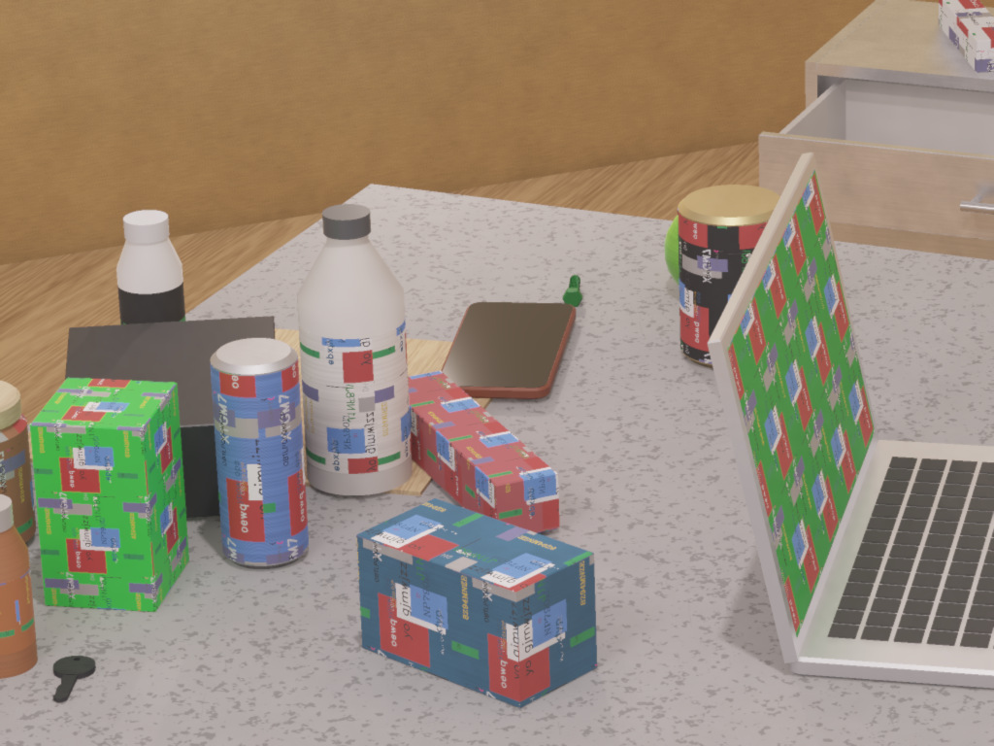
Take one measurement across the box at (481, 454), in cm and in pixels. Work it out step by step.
True size ≈ 5.4 cm
Edges: (448, 493), (505, 428)
Size in pixels = √((505 − 448)² + (493 − 428)²) = 86 px
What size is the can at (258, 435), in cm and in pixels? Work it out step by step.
True size ≈ 14.1 cm
Edges: (252, 338), (267, 569)
Size in pixels = √((267 − 252)² + (569 − 338)²) = 231 px
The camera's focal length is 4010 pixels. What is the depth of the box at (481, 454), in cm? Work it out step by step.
Distance from the camera = focal length × true size / size in pixels = 4010 × 5.4 / 86 = 251.8 cm
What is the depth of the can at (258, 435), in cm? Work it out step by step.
Distance from the camera = focal length × true size / size in pixels = 4010 × 14.1 / 231 = 244.8 cm
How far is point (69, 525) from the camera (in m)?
2.382
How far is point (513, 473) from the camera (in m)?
2.464
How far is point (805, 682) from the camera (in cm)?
227.7
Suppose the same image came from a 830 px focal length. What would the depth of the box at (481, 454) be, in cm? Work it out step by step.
Distance from the camera = focal length × true size / size in pixels = 830 × 5.4 / 86 = 52.1 cm
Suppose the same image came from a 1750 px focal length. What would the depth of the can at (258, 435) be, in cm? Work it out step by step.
Distance from the camera = focal length × true size / size in pixels = 1750 × 14.1 / 231 = 106.8 cm
